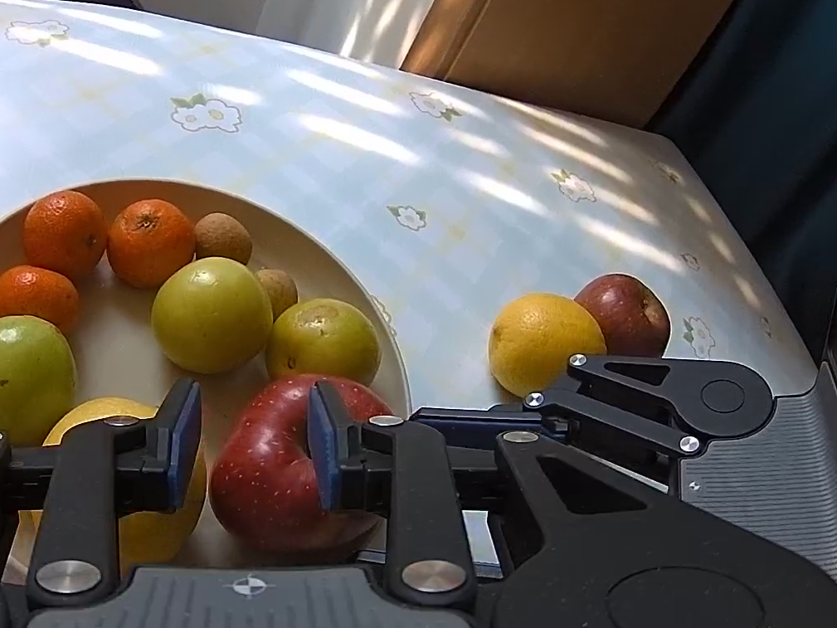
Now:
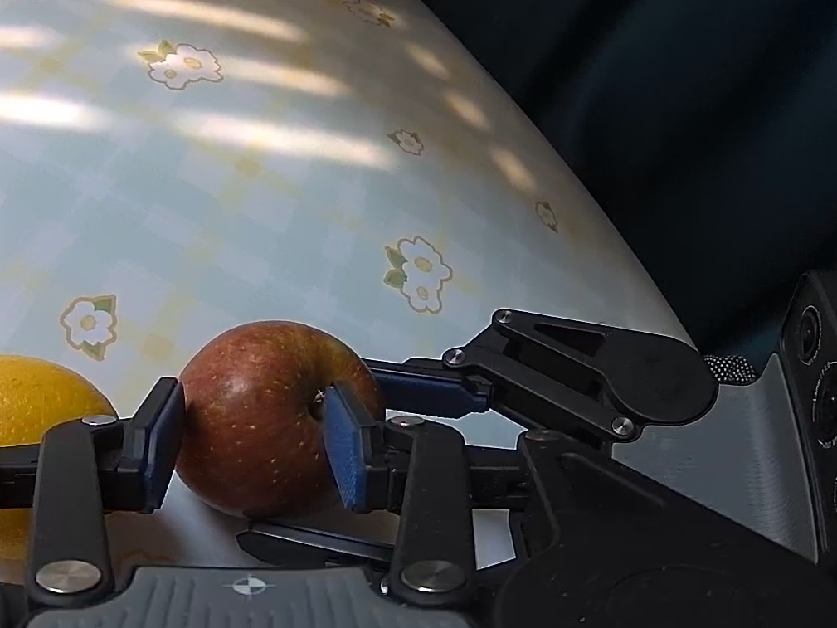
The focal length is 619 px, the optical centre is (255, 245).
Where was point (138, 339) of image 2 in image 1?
hidden
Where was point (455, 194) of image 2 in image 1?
[716, 299]
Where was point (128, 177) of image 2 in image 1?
[561, 246]
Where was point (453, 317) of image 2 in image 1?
hidden
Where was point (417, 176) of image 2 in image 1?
[696, 283]
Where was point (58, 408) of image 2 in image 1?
[599, 327]
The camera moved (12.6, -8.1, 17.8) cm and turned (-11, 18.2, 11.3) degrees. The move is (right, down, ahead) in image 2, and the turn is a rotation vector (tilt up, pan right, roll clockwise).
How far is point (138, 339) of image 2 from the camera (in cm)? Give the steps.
Match in image 1: hidden, so can't triangulate
Depth by eye ≈ 21.9 cm
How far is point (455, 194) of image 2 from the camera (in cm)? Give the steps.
Match in image 1: (716, 299)
Lens distortion: too large to triangulate
Depth by eye ≈ 35.2 cm
